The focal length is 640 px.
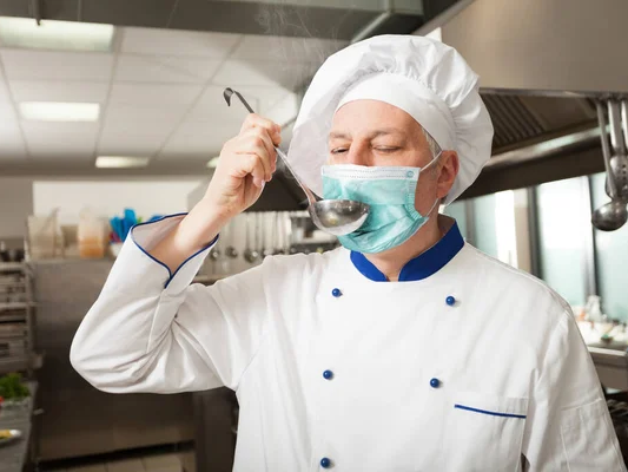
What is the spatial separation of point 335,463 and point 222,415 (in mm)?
2653

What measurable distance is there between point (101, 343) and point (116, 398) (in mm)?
4243

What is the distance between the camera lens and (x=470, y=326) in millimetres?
1126

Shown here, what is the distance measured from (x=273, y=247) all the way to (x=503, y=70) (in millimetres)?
2879

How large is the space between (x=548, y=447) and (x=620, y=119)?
1.56 meters

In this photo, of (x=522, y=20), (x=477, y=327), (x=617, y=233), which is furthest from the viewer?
(x=617, y=233)

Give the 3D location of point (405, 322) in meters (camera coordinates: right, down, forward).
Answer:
(0.16, 0.15, 1.15)

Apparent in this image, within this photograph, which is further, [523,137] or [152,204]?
[152,204]

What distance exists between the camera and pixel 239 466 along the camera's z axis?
1.21 metres

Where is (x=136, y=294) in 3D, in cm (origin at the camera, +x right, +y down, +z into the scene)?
(-28, 9, 102)

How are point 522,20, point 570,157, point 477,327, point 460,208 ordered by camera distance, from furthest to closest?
point 460,208, point 570,157, point 522,20, point 477,327

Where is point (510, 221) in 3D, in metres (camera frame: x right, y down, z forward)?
(1.45, -0.11, 4.74)

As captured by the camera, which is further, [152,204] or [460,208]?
[152,204]

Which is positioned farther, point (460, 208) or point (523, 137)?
point (460, 208)

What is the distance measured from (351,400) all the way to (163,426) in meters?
4.35

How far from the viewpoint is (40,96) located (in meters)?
4.18

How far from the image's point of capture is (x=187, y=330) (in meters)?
1.14

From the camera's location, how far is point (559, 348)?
42.3 inches

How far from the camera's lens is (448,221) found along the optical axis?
50.1 inches

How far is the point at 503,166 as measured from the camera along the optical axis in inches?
127

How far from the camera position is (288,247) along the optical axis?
14.7 feet

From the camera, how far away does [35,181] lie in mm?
7925

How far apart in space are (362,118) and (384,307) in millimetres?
340
